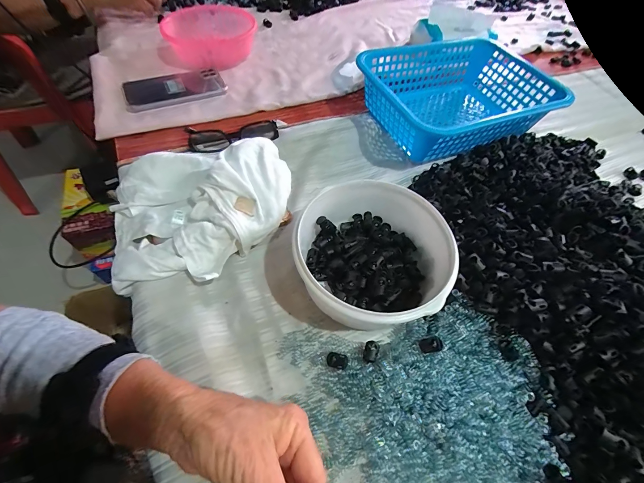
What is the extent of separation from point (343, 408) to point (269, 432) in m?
0.106

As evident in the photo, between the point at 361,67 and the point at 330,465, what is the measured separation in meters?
0.503

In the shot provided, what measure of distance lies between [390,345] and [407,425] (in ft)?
0.244

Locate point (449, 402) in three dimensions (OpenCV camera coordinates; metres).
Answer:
(0.112, 0.142, 0.261)

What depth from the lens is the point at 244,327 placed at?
316 millimetres

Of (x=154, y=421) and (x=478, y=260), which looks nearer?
(x=154, y=421)

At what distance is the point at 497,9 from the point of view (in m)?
0.860

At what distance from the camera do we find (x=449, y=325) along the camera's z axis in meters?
0.302

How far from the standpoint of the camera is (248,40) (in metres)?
0.598

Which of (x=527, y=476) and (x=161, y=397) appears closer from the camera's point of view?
(x=161, y=397)

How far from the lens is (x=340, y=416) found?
0.274 metres

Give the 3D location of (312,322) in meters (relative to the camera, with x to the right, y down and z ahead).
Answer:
(-0.010, 0.088, 0.322)

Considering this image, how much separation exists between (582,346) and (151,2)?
3.315ft

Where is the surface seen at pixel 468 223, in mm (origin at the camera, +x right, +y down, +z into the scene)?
(173, -21, 353)

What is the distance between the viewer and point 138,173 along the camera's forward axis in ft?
1.319

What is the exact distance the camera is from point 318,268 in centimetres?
34.4

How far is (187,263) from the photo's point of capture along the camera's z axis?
1.084 feet

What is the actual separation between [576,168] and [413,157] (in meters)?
0.250

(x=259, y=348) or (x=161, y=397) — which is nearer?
(x=161, y=397)

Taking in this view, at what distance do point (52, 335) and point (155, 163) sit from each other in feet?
0.799

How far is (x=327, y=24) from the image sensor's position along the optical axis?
0.705 m

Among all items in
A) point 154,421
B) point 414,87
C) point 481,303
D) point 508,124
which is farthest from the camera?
point 414,87

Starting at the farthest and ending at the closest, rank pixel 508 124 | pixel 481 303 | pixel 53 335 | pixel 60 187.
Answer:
pixel 60 187 > pixel 508 124 > pixel 481 303 > pixel 53 335
